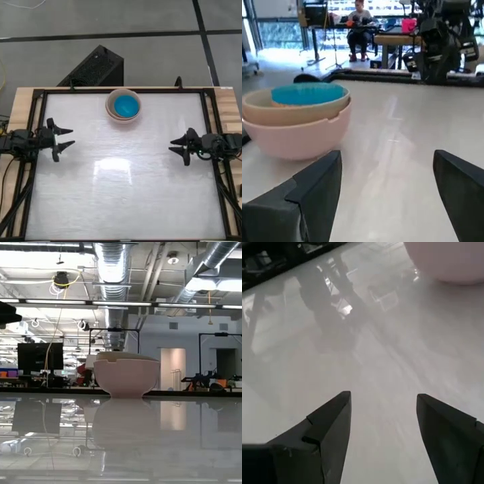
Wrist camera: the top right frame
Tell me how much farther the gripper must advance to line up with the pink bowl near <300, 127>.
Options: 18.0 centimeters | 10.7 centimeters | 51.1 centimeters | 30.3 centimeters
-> 18.0 centimeters
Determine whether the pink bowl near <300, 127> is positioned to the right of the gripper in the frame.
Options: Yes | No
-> No
